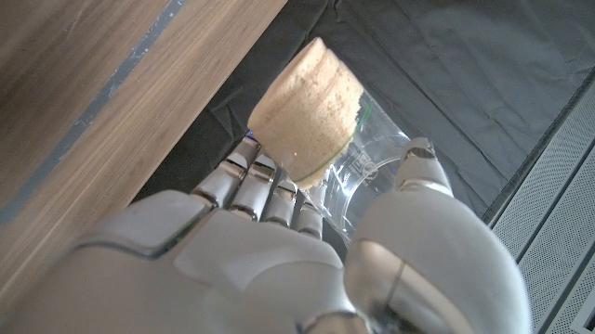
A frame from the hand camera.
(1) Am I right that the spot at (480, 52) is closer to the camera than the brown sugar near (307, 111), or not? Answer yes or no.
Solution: No
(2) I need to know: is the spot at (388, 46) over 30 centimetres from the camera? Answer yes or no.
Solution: Yes
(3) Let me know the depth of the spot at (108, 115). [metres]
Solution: About 0.246 metres
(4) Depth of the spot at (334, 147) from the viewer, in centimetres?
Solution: About 10.1 centimetres
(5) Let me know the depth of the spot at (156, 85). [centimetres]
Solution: About 28.5 centimetres
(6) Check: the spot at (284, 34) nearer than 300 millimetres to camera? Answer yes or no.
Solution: No
